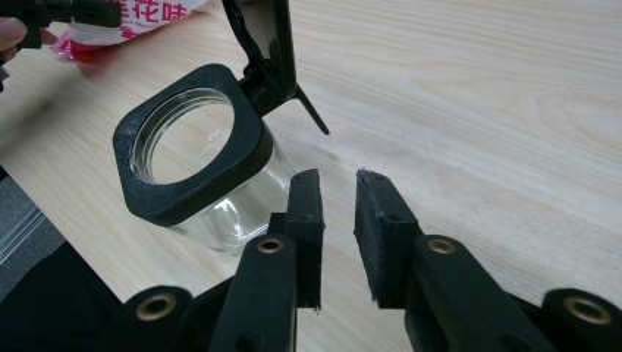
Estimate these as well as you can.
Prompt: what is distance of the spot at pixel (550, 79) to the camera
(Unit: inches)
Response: 8

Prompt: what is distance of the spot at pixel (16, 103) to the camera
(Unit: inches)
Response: 15

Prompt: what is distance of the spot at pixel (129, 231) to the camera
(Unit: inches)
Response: 10

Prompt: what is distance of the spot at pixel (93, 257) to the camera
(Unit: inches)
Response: 10

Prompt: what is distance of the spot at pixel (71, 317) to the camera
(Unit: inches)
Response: 13

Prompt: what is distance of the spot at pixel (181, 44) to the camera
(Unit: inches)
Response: 13

